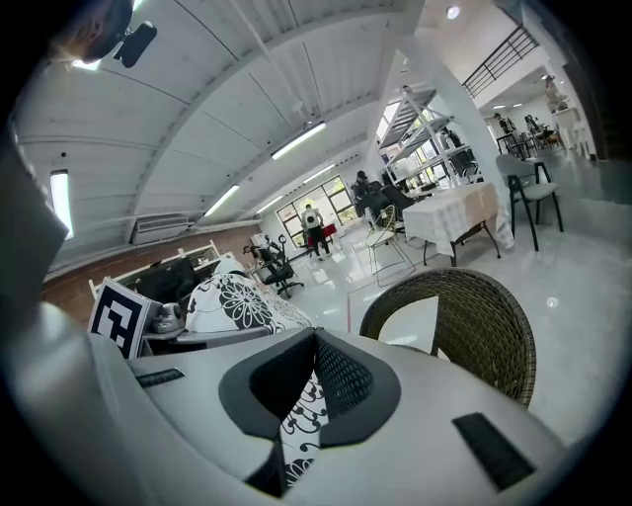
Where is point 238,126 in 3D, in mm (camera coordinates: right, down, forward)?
(-1207, -1957, 1720)

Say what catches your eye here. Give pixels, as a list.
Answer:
- patterned fabric [298, 420]

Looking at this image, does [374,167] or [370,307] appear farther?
[374,167]

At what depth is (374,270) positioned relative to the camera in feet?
6.35

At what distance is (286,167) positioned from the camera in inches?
150.95

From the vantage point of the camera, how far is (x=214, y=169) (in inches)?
92.01

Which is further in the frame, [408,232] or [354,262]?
[354,262]

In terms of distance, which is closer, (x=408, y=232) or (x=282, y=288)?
(x=408, y=232)

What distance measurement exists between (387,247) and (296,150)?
3104mm

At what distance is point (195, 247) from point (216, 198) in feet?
5.25

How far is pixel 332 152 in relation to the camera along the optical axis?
4054mm

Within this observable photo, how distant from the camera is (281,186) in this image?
452.7 cm

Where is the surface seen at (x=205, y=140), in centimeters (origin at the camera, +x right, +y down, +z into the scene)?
(-166.8, -168.9, 160.8)

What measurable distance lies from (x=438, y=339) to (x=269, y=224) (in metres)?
5.32

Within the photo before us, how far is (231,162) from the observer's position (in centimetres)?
245.1

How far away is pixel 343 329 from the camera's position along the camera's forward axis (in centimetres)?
121.4

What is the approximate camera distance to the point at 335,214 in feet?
16.30

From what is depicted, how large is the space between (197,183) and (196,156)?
773 millimetres
